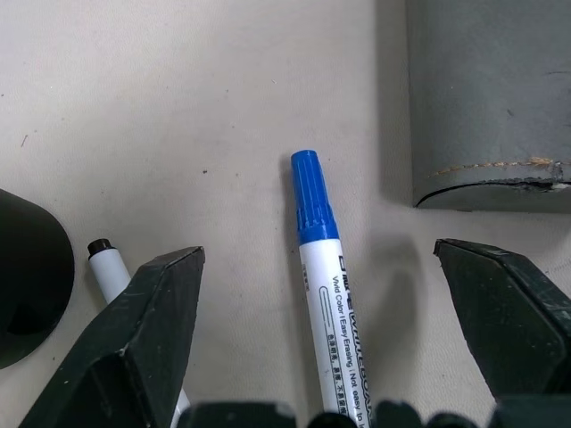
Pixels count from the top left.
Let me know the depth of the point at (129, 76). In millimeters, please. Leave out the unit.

146

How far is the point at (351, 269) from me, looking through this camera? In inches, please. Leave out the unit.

4.4

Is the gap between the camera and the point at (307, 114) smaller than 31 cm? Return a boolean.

True

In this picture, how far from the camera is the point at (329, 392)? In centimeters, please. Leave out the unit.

9.6

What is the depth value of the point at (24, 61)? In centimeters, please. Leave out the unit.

15.5

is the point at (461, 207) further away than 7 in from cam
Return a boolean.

False

